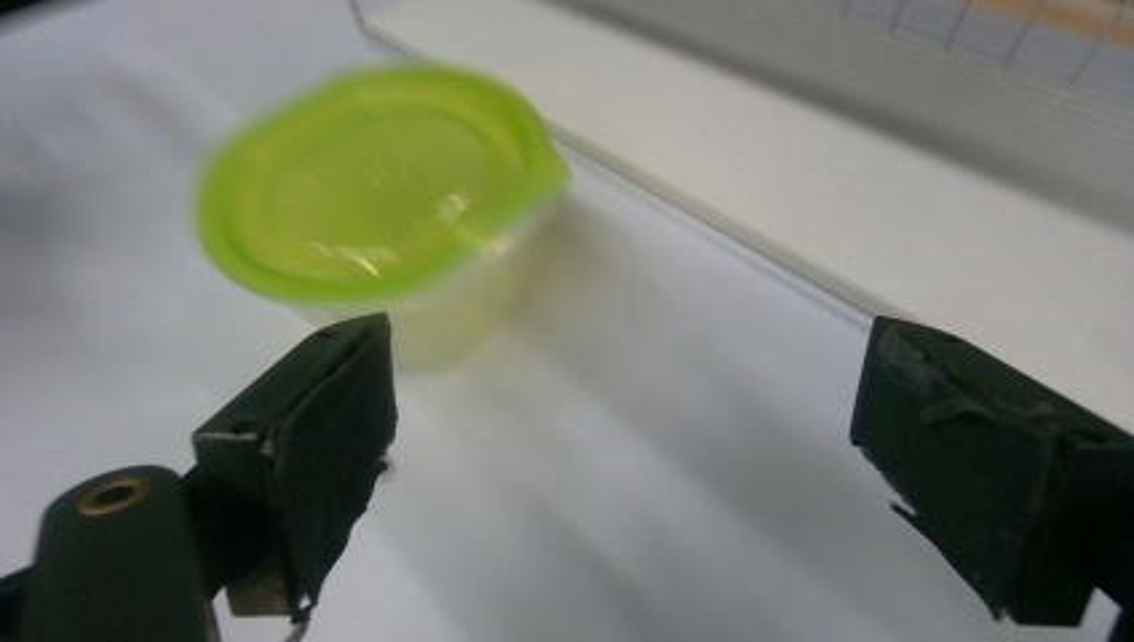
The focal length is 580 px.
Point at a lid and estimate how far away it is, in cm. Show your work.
Position in the image: (381, 183)
Opposite edges: (218, 262), (534, 109)
Apparent size = sqrt((534 - 218)**2 + (262 - 109)**2) = 351 px
Real size ~ 10.0 cm
Distance from the camera = focal length * real size / apparent size = 580 * 10.0 / 351 = 16.5 cm
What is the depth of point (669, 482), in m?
0.172
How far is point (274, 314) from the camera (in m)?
0.222
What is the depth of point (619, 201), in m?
0.245
